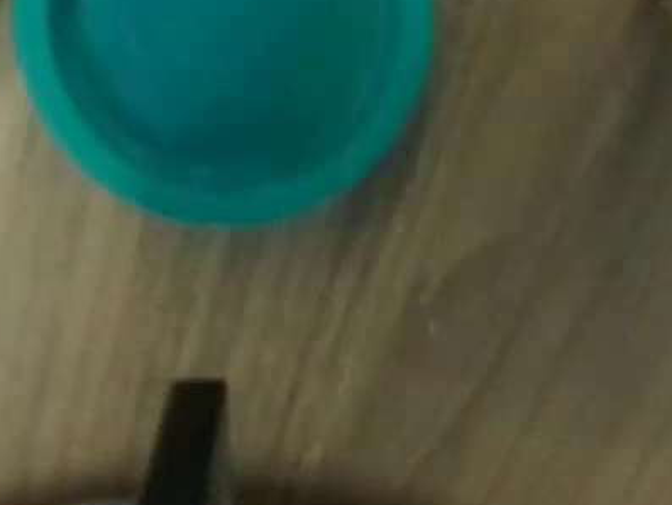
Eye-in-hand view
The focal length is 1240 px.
> distance camera the spot at pixel (188, 160)
I need it in meters. Answer in JSON.
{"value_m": 0.160}
> Find the distance between the spot at pixel (503, 416) and the camera. I need it in meters. Answer in JSON.
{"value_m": 0.235}
> The teal-lidded green container at (222, 11) and the spot at pixel (611, 246): which one is nearer to the camera? Answer in JSON.
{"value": "teal-lidded green container at (222, 11)"}
> Now find how far the teal-lidded green container at (222, 11) is from the spot at pixel (188, 160). I need it in meters. Answer in JSON.
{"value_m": 0.020}
> how far away is the spot at pixel (315, 112) from the camera in this shot
I need it in meters. Answer in JSON.
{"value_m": 0.158}
